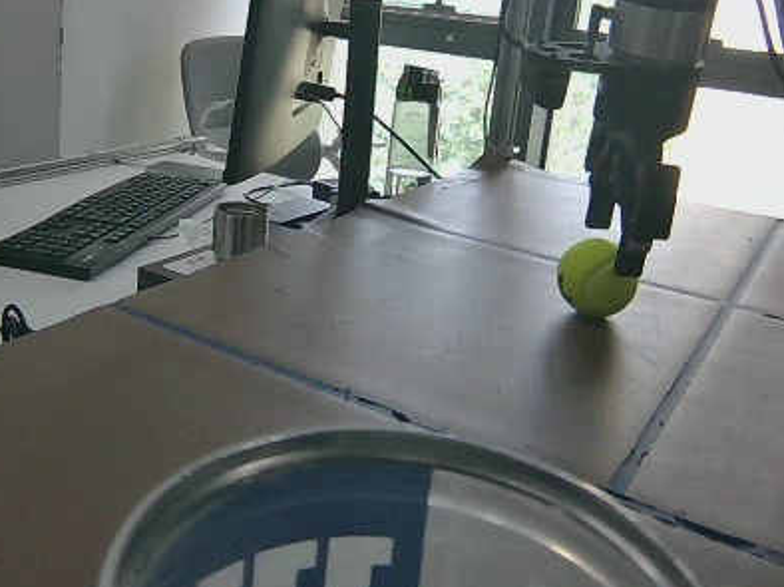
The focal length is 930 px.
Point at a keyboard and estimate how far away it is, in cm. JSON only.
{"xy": [96, 231], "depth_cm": 117.4}
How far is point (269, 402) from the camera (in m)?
0.603
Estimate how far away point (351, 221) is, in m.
1.030
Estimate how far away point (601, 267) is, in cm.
77.4
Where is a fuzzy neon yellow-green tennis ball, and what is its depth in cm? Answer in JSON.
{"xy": [591, 285], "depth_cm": 77.4}
